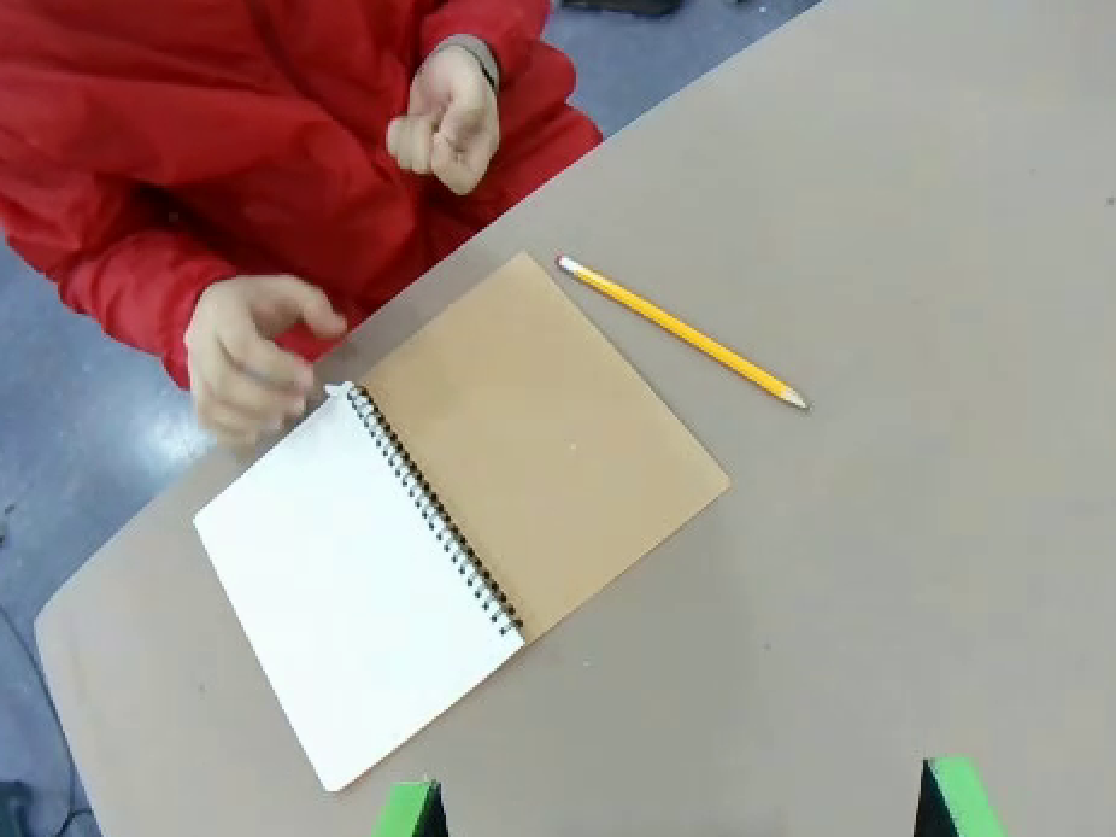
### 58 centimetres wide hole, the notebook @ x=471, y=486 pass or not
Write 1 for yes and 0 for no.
1

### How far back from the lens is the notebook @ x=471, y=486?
I'd estimate 49.5 centimetres.

